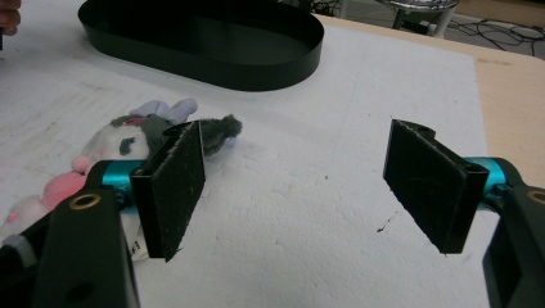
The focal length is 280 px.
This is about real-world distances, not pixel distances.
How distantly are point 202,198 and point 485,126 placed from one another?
0.28 meters

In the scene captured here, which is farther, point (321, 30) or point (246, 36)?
point (246, 36)

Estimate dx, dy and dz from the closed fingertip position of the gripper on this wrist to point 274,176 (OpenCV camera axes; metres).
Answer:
(-0.007, 0.011, 0.098)

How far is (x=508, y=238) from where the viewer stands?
0.211 ft

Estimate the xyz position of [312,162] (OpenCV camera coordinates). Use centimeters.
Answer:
(3.2, 0.7, 22.1)

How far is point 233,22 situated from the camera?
380mm

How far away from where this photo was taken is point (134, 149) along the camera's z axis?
15.5 cm

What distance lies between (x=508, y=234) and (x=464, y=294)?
0.12 m

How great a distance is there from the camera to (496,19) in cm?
202.3

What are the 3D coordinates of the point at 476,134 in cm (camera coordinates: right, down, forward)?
(18.3, -1.8, 24.9)

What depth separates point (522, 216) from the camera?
62mm

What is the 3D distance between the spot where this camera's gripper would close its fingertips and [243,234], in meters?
0.09

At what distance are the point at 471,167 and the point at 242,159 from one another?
16.5 centimetres

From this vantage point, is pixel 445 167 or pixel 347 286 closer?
pixel 445 167

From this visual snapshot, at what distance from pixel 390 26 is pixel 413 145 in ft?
6.84

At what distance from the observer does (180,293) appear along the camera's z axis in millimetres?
155

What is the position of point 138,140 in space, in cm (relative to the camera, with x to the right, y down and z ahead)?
(-7.5, -0.7, 15.7)

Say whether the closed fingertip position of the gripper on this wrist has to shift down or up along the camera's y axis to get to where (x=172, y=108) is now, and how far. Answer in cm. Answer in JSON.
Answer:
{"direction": "up", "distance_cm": 3.6}

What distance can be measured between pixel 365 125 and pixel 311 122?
4.9 centimetres

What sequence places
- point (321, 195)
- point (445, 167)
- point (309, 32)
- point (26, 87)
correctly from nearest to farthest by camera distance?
point (445, 167) → point (321, 195) → point (26, 87) → point (309, 32)

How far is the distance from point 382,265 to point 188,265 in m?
0.12

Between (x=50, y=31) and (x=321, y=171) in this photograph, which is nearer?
(x=321, y=171)

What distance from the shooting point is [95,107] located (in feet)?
0.84

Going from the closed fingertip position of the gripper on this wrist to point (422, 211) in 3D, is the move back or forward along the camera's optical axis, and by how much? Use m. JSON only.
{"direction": "back", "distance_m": 0.024}

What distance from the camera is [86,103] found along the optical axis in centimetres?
25.9

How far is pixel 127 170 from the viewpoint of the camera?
0.270ft

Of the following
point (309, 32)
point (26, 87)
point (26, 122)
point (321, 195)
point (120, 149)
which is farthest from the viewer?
point (309, 32)
